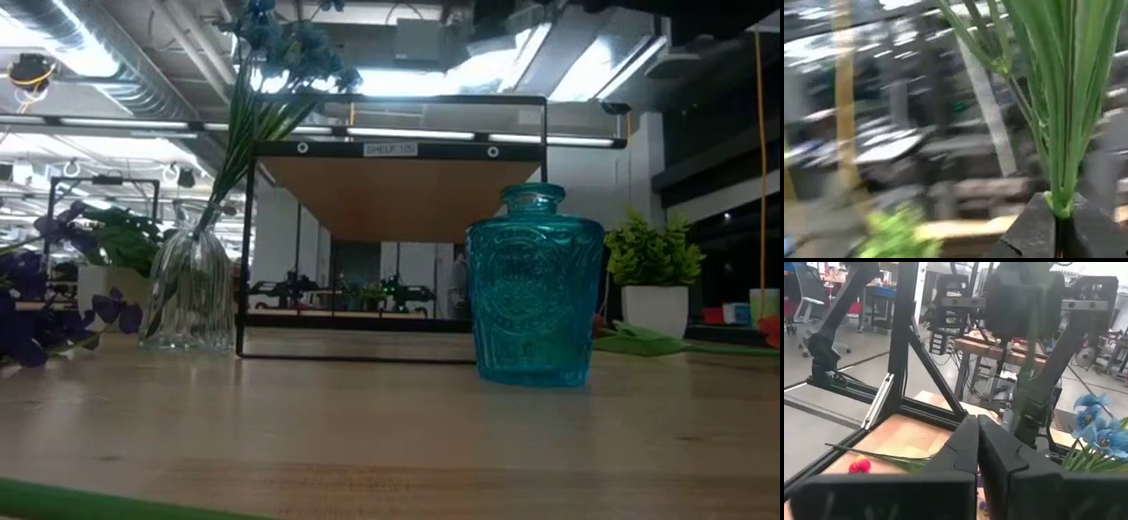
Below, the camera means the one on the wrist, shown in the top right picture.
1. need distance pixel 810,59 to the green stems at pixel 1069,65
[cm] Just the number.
388.8
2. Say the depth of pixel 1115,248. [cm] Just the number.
6.7
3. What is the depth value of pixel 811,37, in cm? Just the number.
364.8
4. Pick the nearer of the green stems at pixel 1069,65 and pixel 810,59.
green stems at pixel 1069,65
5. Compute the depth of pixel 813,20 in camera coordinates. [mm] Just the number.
3617
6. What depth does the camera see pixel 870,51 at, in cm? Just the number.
353.9
